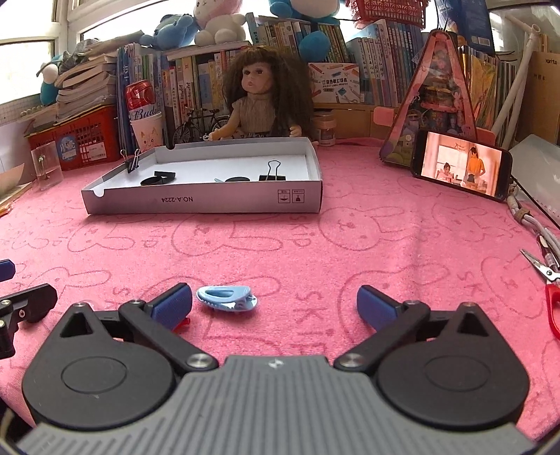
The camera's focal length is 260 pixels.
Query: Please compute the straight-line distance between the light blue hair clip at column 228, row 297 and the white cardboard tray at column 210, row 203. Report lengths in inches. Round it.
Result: 5
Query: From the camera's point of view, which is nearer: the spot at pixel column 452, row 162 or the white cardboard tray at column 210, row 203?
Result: white cardboard tray at column 210, row 203
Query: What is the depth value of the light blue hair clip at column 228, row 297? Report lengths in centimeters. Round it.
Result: 15
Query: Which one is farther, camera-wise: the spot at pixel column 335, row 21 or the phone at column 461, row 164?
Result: spot at pixel column 335, row 21
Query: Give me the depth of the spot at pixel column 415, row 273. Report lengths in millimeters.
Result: 176
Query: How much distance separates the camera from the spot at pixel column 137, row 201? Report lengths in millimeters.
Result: 265
